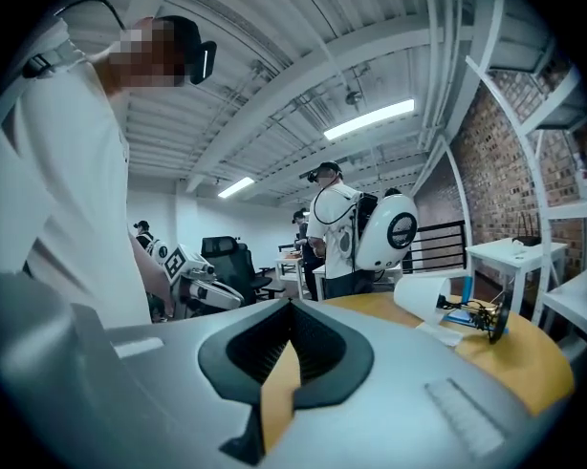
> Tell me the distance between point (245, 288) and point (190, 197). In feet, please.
Around 11.7 feet, point to point.
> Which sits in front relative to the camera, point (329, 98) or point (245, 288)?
Point (245, 288) is closest.
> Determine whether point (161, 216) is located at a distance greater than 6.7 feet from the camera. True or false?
true
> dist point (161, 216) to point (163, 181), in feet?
roughly 3.0 feet
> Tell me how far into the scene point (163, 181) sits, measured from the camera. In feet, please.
Its depth is about 9.3 feet.
